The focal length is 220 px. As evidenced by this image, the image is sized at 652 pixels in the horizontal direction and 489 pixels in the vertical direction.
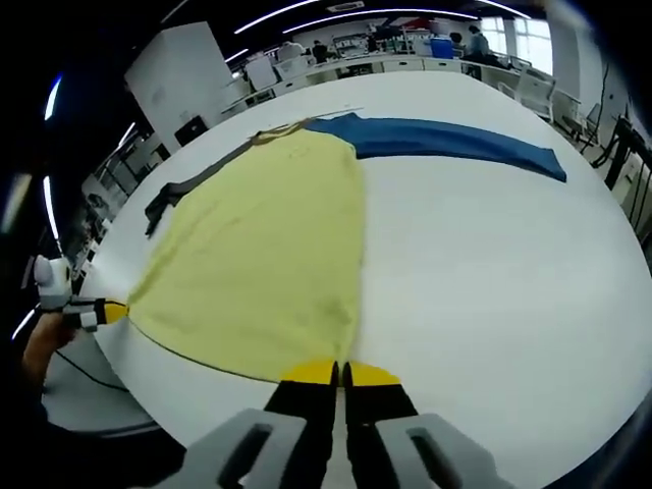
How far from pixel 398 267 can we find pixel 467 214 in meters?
0.08

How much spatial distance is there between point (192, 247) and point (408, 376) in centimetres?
27.4

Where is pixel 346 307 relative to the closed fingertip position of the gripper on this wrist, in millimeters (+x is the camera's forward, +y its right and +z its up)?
(7, -5, 26)

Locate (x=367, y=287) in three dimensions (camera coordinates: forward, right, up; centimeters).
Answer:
(14.3, 2.1, -1.8)

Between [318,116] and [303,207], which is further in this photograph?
[318,116]

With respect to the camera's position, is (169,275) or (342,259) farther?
(169,275)

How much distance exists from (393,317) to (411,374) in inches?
1.47

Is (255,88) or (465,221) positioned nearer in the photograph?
(465,221)

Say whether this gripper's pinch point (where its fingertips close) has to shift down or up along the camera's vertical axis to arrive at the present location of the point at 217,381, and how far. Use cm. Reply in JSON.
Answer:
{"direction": "down", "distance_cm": 3.8}

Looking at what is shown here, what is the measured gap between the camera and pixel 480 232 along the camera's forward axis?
0.14 meters

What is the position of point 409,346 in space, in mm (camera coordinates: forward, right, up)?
(113, 42, -50)

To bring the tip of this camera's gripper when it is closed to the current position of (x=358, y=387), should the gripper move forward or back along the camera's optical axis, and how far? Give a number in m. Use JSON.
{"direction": "back", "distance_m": 0.047}

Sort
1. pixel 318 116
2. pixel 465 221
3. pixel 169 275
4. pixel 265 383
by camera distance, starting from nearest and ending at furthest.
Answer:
pixel 265 383 → pixel 465 221 → pixel 169 275 → pixel 318 116

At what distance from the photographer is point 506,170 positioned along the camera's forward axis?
0.17 meters

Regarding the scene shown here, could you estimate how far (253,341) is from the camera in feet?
0.44

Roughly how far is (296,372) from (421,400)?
0.07 meters

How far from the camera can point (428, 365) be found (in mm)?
104

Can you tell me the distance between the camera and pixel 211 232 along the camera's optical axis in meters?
0.23

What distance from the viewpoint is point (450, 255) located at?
0.14 metres

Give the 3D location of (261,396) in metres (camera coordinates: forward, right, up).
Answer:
(0.116, -0.050, -0.090)

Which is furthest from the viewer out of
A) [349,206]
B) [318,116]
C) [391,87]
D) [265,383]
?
[391,87]

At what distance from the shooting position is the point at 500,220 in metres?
0.14

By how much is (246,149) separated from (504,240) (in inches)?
18.14

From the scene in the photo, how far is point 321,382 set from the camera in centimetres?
8.3

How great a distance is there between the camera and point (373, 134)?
25.5 centimetres

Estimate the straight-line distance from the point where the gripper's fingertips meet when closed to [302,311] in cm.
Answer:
4.2

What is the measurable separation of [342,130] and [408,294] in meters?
0.28
